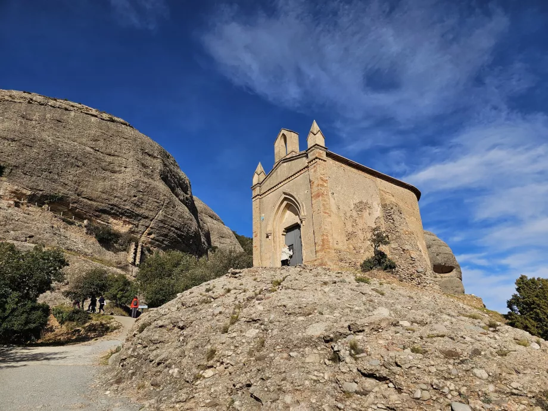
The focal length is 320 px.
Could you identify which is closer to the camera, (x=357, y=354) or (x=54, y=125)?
(x=357, y=354)

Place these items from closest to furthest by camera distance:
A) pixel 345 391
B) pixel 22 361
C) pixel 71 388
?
pixel 345 391 → pixel 71 388 → pixel 22 361

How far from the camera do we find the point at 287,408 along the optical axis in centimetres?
620

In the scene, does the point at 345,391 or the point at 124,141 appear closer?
the point at 345,391

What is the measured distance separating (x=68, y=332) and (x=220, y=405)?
1521 cm

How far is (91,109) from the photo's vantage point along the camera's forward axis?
40.7m

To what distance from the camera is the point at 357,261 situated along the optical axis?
611 inches

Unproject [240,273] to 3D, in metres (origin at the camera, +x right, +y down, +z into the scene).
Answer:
(-1.39, 2.79, 13.27)

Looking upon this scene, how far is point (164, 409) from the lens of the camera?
7.04 m

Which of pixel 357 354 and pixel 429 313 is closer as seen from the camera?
pixel 357 354

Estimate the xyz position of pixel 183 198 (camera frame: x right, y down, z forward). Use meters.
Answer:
(-13.23, -1.00, 47.16)

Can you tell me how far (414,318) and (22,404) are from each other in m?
9.04

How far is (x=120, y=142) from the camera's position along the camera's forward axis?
40062 millimetres

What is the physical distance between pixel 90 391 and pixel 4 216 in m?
28.5

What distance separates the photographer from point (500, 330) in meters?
8.07

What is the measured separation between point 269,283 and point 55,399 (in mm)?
6640

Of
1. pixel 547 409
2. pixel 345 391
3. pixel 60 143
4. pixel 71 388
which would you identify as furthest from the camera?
pixel 60 143

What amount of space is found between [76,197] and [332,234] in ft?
102

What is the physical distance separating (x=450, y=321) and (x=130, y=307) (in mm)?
24546

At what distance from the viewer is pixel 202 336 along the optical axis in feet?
30.8

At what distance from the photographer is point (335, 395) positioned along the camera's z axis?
20.6ft

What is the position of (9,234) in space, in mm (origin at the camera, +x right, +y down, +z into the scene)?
(-23194, 2536, 28250)

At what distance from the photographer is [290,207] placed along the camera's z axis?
17953mm
